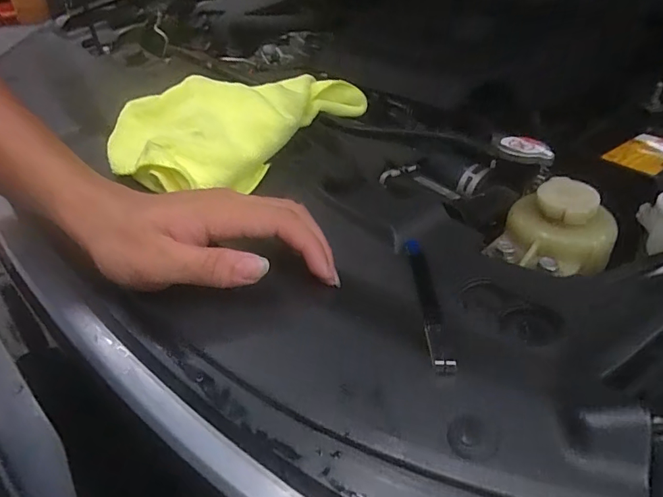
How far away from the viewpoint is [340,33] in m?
0.757

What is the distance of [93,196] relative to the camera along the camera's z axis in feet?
0.995

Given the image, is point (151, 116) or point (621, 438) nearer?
point (621, 438)

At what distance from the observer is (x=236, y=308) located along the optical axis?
27.4 centimetres

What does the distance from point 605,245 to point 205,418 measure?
283 millimetres

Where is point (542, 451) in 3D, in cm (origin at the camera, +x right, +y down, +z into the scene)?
(8.3, 8.0, 18.6)

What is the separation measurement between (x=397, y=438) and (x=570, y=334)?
11.8 centimetres

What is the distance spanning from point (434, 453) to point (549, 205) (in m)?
0.209

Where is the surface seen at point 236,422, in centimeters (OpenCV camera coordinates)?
(-4.6, 8.4, 22.8)

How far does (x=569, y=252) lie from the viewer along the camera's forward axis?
32.6cm

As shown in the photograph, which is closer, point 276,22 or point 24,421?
point 24,421

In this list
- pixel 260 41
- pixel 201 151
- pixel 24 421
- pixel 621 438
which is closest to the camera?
pixel 621 438

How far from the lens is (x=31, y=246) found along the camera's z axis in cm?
35.9

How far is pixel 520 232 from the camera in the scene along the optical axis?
345mm

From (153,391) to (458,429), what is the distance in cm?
15.5

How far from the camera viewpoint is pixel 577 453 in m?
0.182

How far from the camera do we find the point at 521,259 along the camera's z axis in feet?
1.057

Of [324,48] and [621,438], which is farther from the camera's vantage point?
[324,48]

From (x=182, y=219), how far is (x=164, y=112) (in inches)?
8.68

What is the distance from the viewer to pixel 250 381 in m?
0.241

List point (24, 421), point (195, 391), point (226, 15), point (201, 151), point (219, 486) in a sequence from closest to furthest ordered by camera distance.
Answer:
point (219, 486) → point (195, 391) → point (24, 421) → point (201, 151) → point (226, 15)

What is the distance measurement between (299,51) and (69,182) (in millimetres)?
605

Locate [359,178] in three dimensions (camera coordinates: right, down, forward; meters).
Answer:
(0.025, -0.062, 0.415)
